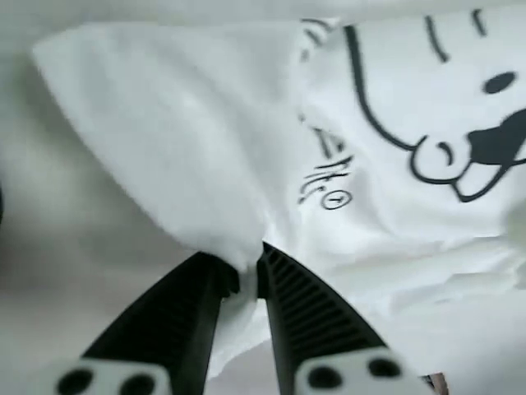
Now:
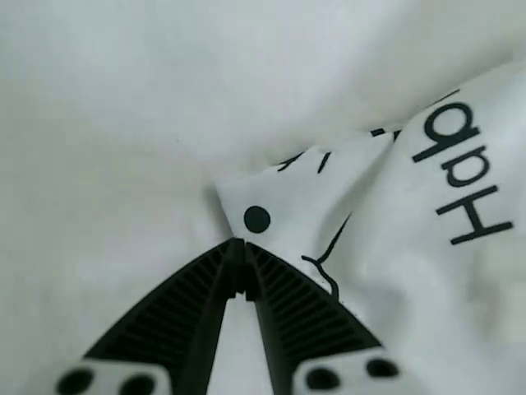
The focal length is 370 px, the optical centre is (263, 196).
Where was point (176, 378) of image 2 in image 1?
on the gripper
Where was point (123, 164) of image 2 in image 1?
out of view
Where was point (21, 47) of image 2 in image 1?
out of view
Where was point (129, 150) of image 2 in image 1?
out of view
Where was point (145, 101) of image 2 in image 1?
out of view
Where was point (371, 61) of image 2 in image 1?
out of view
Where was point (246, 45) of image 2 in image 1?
out of view
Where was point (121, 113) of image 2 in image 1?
out of view
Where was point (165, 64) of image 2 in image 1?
out of view
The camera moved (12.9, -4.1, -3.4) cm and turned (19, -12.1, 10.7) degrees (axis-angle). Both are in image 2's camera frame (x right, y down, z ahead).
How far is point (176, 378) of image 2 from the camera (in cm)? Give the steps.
Same point in image 1: it moves with the camera, so can't triangulate
Depth by eye ≈ 7.7 cm
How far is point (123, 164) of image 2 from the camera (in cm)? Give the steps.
Same point in image 1: out of view, so can't triangulate
Depth by eye ≈ 15.1 cm
